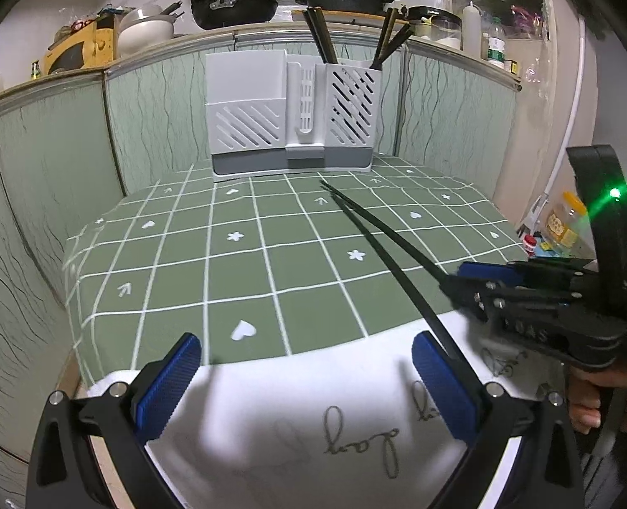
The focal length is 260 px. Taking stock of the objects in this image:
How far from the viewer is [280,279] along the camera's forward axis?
184 millimetres

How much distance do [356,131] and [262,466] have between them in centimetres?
38.0

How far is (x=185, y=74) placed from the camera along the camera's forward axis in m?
0.514

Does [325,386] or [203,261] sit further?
[203,261]

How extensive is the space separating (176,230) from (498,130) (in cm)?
93.4

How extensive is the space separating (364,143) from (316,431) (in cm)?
36.1

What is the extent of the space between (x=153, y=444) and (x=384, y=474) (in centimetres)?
11.3

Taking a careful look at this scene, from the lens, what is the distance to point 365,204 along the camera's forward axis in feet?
0.932

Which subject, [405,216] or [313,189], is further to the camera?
[313,189]

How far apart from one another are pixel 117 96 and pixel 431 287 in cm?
92.3

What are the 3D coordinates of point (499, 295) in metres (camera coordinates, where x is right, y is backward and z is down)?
(0.116, -0.128, 0.024)

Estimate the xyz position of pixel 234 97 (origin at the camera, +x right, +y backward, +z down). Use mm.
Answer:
(-101, -281, -207)

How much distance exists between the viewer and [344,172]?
0.368 meters

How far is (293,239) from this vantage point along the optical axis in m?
0.223

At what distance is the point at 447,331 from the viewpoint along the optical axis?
0.494 feet

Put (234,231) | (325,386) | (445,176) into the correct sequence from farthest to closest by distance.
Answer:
(445,176), (234,231), (325,386)

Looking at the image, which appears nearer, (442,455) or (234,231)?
(442,455)

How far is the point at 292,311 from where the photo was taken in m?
0.163

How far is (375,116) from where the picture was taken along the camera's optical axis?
0.327 metres

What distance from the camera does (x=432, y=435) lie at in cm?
9.5

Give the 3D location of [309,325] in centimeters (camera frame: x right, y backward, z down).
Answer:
(-0.2, -15.5, 4.4)

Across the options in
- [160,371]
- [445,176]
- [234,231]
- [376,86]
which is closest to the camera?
[160,371]

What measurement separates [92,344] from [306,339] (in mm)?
155
